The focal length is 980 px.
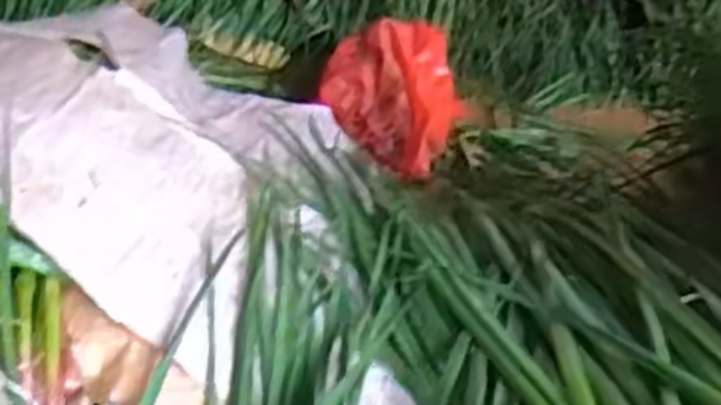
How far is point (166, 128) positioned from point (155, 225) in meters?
0.124

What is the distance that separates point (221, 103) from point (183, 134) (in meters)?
0.200

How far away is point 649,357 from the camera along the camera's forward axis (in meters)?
0.605

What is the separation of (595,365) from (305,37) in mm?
1536

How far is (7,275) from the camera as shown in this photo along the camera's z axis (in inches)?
21.50

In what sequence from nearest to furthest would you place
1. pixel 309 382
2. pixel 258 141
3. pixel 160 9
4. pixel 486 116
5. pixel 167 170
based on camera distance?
pixel 309 382 < pixel 167 170 < pixel 258 141 < pixel 486 116 < pixel 160 9

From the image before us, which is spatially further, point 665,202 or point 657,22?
point 657,22

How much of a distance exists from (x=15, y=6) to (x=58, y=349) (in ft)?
5.609

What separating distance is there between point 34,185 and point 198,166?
17.7 centimetres

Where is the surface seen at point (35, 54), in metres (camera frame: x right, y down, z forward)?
(-0.222, -0.101, 0.683)

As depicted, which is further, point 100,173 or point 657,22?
point 657,22

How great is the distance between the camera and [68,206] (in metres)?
0.585

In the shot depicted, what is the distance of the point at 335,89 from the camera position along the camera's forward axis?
176.8 cm

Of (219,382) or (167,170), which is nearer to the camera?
(219,382)

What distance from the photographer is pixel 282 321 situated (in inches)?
25.28

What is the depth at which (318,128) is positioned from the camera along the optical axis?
0.960 metres

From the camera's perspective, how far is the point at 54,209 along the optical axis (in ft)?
1.875

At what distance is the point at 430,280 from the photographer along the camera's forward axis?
0.708 metres

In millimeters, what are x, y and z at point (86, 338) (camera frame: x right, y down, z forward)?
(-151, 75, 549)

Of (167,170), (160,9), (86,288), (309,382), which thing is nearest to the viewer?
(86,288)

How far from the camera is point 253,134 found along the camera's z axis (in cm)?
87.7

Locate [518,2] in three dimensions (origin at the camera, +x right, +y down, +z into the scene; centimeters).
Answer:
(32.4, -41.0, 198.6)

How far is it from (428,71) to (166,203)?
119.2 cm
